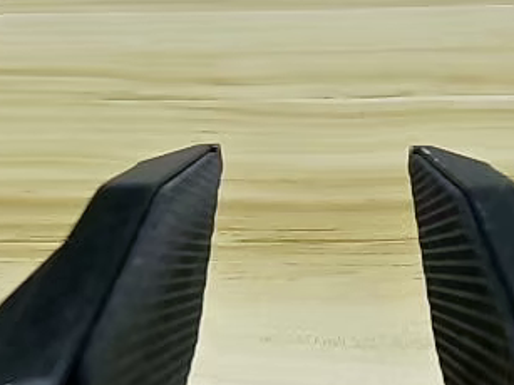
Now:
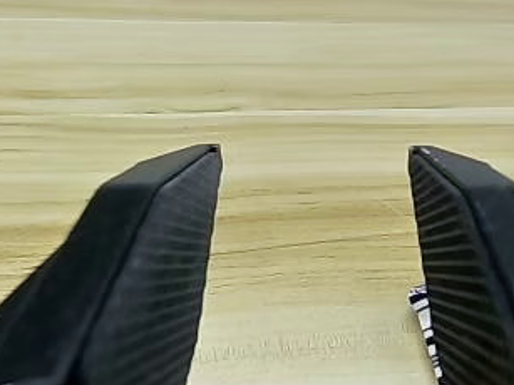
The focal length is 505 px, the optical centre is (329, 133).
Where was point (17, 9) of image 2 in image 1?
[194, 4]
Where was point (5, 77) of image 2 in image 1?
[193, 66]
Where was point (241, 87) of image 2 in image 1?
[412, 73]
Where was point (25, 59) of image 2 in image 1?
[208, 49]
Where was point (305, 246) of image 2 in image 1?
hidden
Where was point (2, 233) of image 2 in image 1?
hidden
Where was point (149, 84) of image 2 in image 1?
[322, 70]
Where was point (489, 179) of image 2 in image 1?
on the gripper
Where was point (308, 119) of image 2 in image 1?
[487, 105]
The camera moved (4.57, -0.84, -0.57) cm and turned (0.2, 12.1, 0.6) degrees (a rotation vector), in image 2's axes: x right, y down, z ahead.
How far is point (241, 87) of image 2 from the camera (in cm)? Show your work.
Match in image 1: (412, 73)
Lens distortion: small
Corrected for the turn = (412, 73) rotated by (-0.2, -12.1, -0.6) degrees = (304, 75)
Parallax in x = 304 - 241 = 63 px
Pixels from centre = 304 - 329 = -25 px
Depth = (focal length * move right - pixels from centre * move ahead) / parallax = (505 * 4.57 - (-25) * (-0.57)) / 63 = (2307.85 - 14.25) / 63 = 2293.6 / 63 = 36.4 cm
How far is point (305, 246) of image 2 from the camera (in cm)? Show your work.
Match in image 1: hidden, so can't triangulate
Depth by eye ~ 26.5 cm
